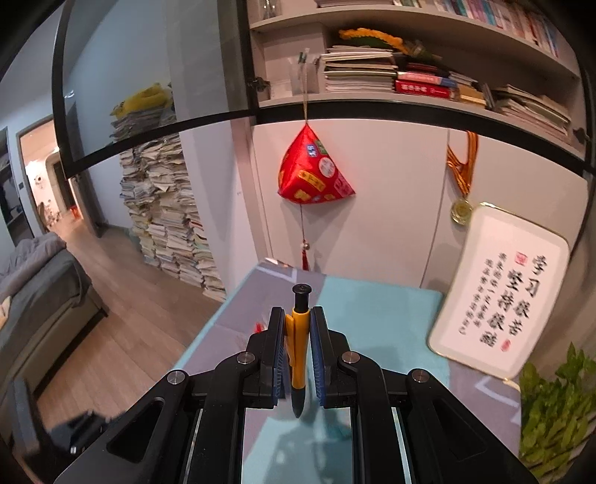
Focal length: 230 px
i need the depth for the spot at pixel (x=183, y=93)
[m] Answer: 0.496 meters
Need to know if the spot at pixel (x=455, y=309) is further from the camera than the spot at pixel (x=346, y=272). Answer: Nope
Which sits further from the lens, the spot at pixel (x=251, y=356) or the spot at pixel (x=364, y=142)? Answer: The spot at pixel (x=364, y=142)
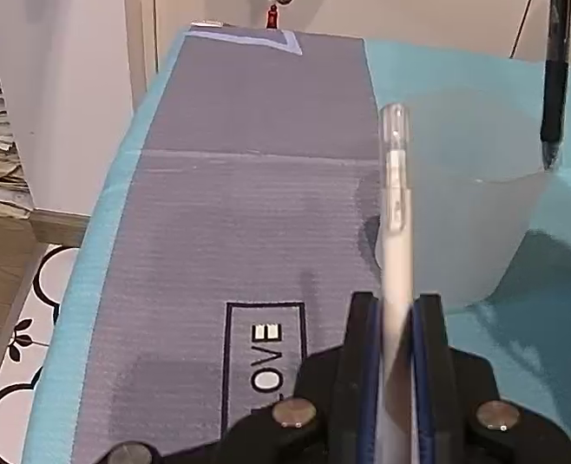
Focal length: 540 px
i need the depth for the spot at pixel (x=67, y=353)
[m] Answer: 0.241 meters
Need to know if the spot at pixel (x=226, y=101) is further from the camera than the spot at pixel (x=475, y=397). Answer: Yep
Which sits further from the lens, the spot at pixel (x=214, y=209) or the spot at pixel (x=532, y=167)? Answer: The spot at pixel (x=214, y=209)
